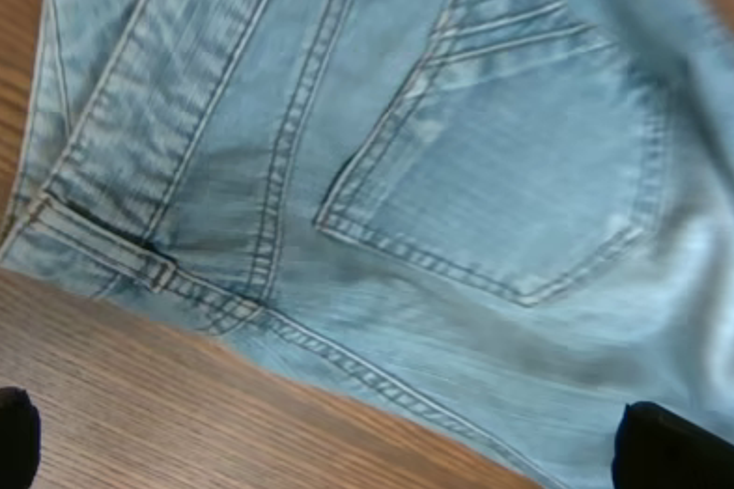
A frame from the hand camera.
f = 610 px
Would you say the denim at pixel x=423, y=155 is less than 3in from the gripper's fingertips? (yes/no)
No
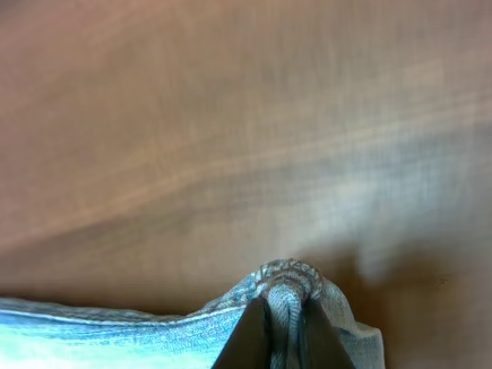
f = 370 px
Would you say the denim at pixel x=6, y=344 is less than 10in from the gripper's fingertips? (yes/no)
Yes
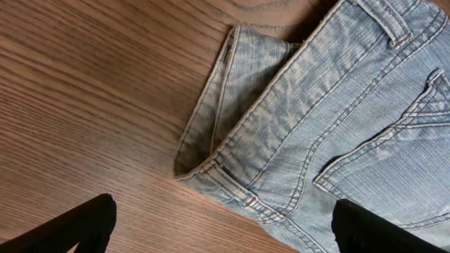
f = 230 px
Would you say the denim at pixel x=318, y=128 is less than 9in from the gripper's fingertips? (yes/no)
Yes
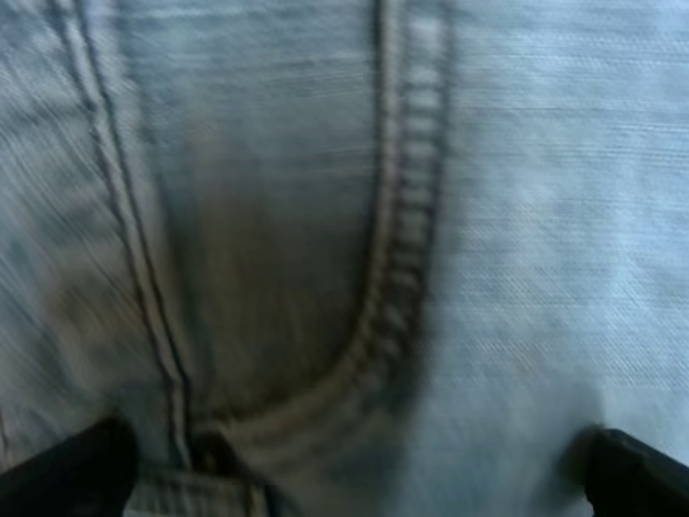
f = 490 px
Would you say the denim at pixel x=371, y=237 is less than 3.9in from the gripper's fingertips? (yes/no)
Yes
